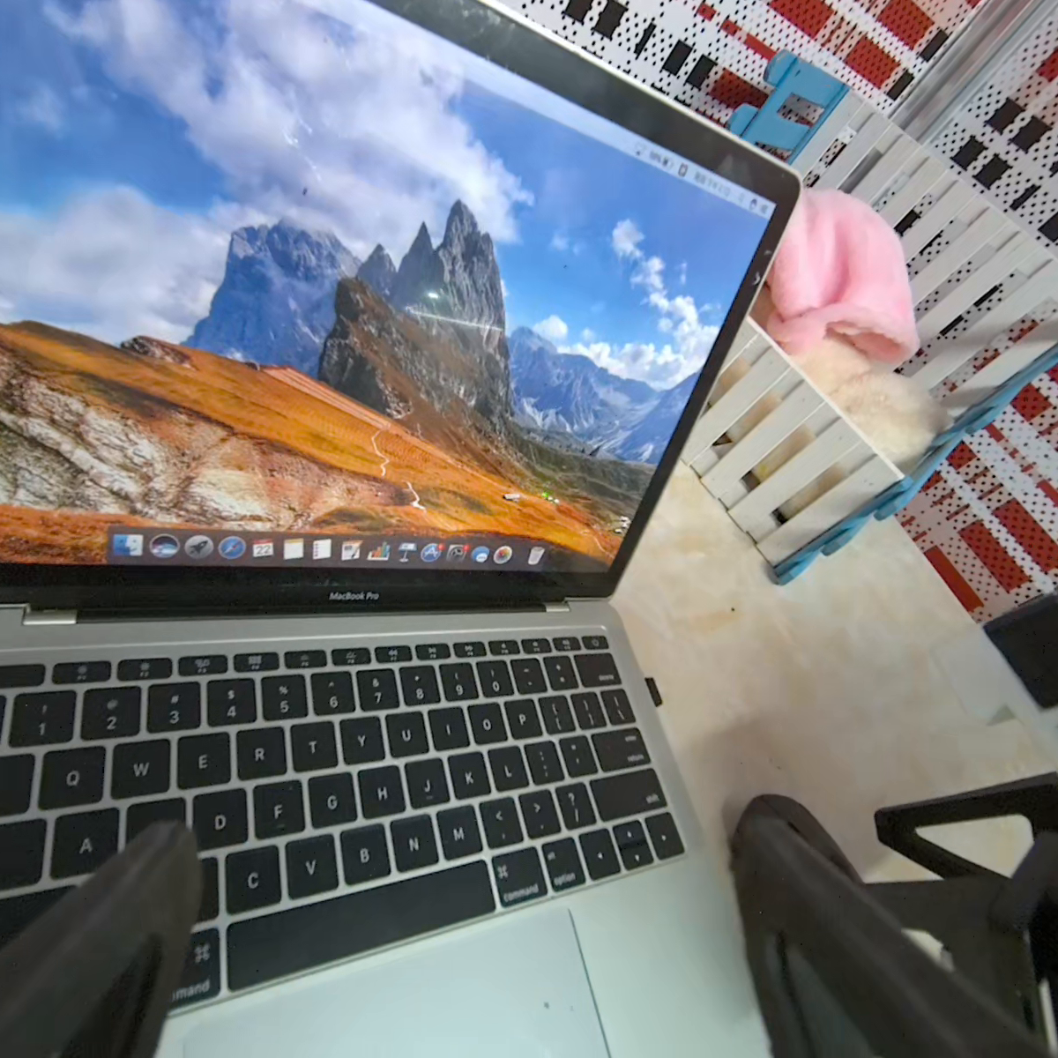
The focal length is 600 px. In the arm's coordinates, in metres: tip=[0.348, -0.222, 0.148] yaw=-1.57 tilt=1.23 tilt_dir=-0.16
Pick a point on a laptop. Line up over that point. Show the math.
Laptop: at (305, 280)
Going straight down, the gripper lands at: (283, 969)
Gap right in the image ≈ -0.049 m (measured in the arm's xy plane; from this camera angle, the point appears right of the landing spot)
Gap up in the image ≈ 0.152 m
Image right, in the arm's axes = (cos(yaw), sin(yaw)) = (cos(-1.57), sin(-1.57)) = (0.001, -1.000)
Image up, in the arm's axes = (-sin(yaw), cos(yaw)) = (1.000, 0.001)
Move = gap right × image right + gap up × image up = -0.049 × (0.001, -1.000) + 0.152 × (1.000, 0.001) = (0.152, 0.049) m
New position = tip + move = (0.348, -0.222) + (0.152, 0.049) = (0.500, -0.173) m
Distance to move = √(0.152² + 0.049²) = 0.160 m
Lined up before the move (within 0.02 m)? 0.160 ≥ 0.02, so no
